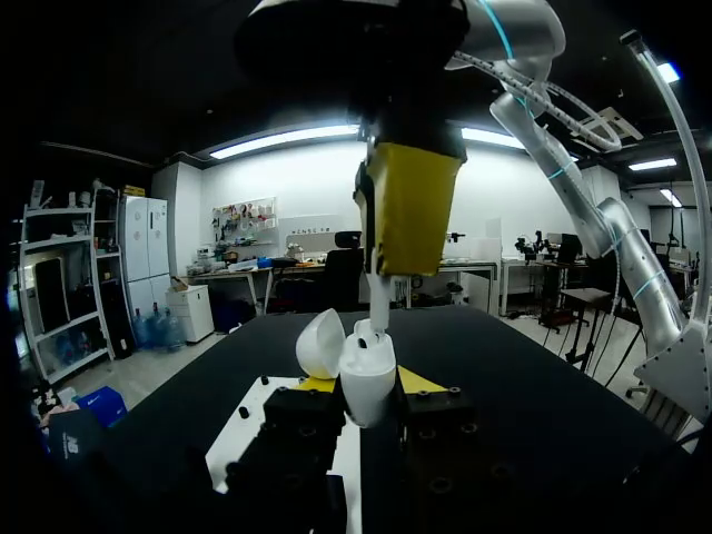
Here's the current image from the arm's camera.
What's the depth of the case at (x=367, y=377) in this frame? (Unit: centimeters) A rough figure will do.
around 10cm
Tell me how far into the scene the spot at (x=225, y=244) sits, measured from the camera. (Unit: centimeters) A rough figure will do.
around 304cm
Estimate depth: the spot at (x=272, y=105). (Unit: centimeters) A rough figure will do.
around 232cm
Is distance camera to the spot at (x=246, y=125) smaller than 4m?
yes
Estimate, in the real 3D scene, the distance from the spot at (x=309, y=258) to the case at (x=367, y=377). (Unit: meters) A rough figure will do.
around 3.03m
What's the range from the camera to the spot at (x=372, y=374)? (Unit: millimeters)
around 96mm
